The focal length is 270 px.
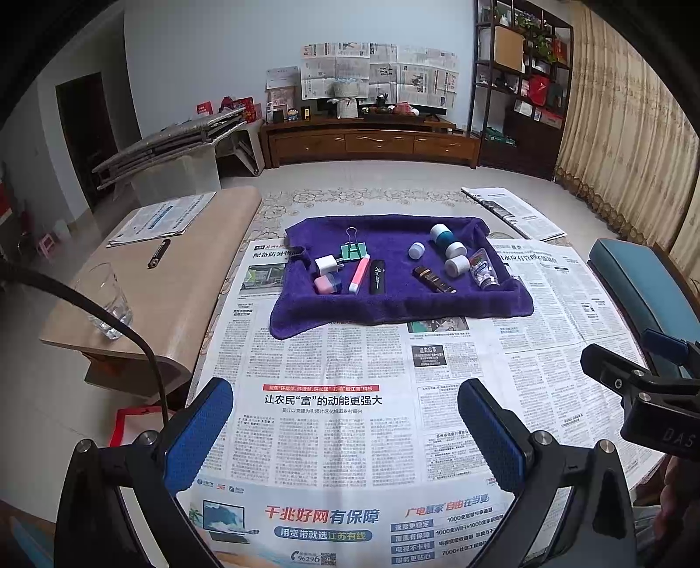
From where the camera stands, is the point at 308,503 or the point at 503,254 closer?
the point at 308,503

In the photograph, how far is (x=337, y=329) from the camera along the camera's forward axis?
354 mm

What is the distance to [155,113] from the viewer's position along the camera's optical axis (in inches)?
66.07

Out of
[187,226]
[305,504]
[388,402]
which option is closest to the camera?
[305,504]

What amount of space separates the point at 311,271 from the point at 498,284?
0.950ft

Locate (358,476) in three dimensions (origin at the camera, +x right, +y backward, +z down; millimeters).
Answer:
(12, -228, 171)

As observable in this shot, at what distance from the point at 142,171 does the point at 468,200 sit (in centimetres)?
163.4

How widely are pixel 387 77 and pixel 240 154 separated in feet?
4.404

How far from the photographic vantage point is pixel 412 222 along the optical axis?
479 mm

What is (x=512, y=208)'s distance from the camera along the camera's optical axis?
1.975 feet

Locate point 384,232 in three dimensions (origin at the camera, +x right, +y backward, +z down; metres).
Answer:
(0.073, -0.490, -0.134)

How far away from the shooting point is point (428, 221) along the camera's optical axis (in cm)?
47.6

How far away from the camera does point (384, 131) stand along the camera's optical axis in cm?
180.5

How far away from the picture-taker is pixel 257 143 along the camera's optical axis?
1791 mm

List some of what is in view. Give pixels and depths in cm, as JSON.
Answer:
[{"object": "purple towel", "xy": [394, 306], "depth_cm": 34.2}]

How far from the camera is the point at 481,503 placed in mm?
193

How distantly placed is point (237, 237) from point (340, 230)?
20.1 cm
